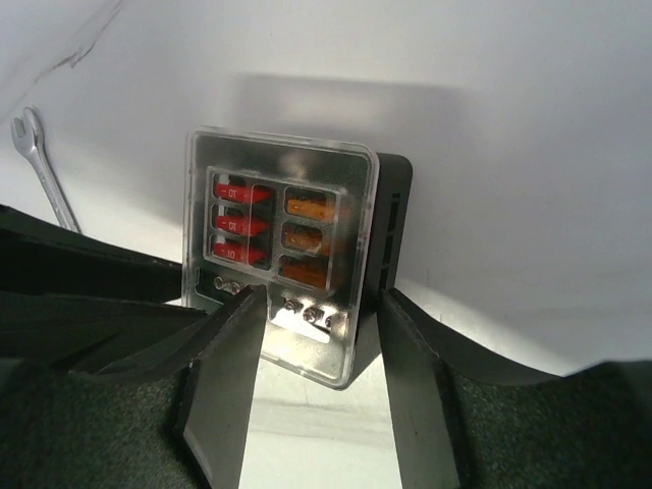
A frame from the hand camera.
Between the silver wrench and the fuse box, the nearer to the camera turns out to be the fuse box.
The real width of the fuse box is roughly 89mm.
